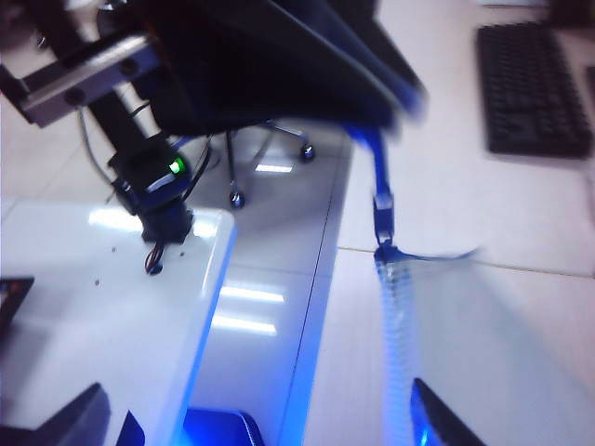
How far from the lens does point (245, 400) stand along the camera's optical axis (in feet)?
3.763

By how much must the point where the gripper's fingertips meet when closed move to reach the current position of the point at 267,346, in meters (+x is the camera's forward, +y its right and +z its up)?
(1.152, -0.096, -0.330)

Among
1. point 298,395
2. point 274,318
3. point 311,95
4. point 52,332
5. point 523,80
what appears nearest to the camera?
point 311,95

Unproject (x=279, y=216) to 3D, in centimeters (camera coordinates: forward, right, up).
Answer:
(158.6, -8.8, 2.1)

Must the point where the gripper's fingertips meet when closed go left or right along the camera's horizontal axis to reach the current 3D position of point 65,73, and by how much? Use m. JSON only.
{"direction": "left", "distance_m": 0.071}

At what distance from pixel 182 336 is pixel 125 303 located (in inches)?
3.46

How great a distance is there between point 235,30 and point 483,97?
67.0cm

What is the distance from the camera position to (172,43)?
0.139 metres

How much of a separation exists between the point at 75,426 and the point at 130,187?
408 millimetres

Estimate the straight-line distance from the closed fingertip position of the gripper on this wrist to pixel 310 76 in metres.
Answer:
0.082

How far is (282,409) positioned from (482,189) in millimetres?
825

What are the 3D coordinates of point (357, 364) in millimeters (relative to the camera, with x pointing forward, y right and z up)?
(433, 56, -146)

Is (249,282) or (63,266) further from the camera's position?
(249,282)

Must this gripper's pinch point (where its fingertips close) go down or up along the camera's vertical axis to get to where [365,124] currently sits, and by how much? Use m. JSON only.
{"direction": "up", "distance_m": 0.065}

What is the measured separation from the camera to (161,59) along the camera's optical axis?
14.5cm

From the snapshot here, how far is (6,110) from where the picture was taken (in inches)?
86.15

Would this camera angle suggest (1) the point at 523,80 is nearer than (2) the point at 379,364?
No

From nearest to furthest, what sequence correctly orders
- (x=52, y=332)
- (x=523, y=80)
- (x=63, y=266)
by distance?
(x=52, y=332) → (x=63, y=266) → (x=523, y=80)

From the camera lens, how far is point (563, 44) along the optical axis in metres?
0.808

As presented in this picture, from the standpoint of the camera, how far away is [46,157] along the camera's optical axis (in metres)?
1.899

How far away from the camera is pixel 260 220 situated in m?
1.576

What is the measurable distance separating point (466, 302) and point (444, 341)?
5.6 cm

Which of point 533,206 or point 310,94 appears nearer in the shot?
point 310,94

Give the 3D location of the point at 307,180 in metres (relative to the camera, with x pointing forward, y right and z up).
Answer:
(1.699, 0.018, 0.165)

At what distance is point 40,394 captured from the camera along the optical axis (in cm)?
43.2

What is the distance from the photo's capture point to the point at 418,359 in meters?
0.432

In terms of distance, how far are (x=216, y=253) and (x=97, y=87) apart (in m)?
0.402
